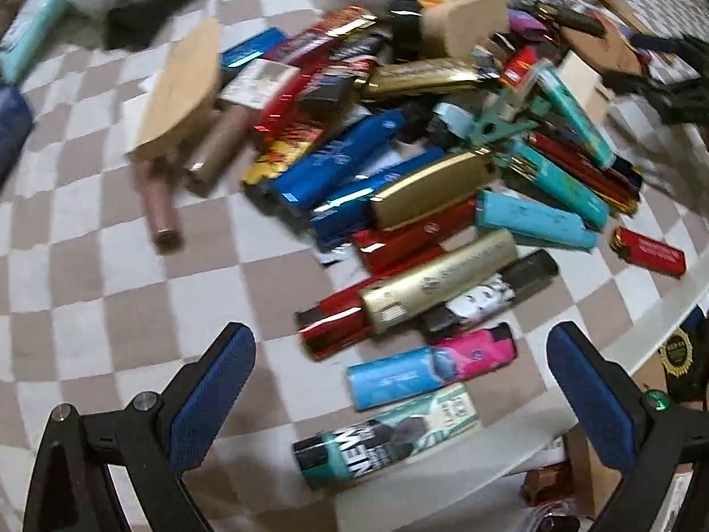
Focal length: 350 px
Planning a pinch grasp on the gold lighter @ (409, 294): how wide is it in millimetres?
About 19 mm
